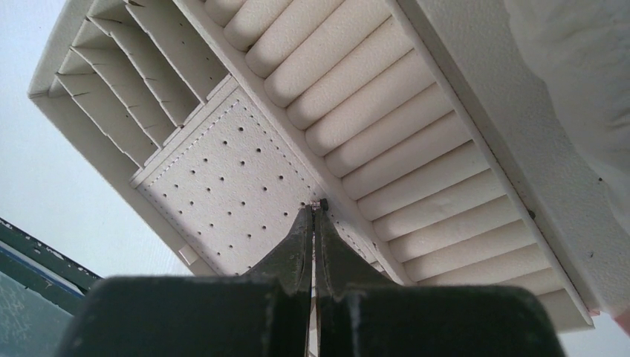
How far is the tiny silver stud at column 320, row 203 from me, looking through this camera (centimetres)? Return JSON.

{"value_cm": 14.8}

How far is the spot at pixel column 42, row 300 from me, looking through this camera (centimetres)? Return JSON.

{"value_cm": 47.5}

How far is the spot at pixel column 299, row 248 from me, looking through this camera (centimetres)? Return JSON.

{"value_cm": 9.7}

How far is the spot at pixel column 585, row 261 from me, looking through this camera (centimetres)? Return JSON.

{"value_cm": 11.4}

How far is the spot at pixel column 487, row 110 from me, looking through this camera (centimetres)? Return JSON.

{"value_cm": 10.3}

